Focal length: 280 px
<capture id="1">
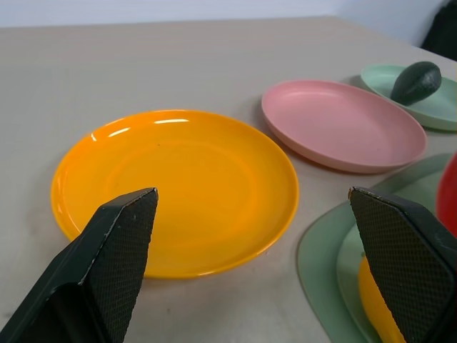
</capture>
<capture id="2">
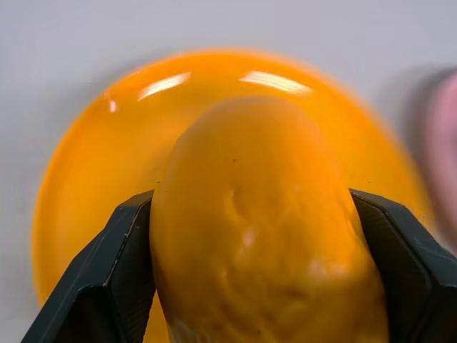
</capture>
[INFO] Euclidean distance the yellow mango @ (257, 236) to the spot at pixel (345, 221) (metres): 0.024
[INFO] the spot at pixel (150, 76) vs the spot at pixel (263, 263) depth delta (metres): 0.106
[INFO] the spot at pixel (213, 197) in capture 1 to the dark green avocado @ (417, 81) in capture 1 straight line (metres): 0.351
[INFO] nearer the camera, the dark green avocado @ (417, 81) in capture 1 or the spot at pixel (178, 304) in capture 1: spot at pixel (178, 304) in capture 1
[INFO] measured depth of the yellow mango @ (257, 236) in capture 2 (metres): 0.062
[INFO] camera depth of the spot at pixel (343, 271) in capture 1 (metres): 0.190
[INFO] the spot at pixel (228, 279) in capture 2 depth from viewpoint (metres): 0.060
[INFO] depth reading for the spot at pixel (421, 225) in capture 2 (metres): 0.067
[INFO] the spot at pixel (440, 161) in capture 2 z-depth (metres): 0.194
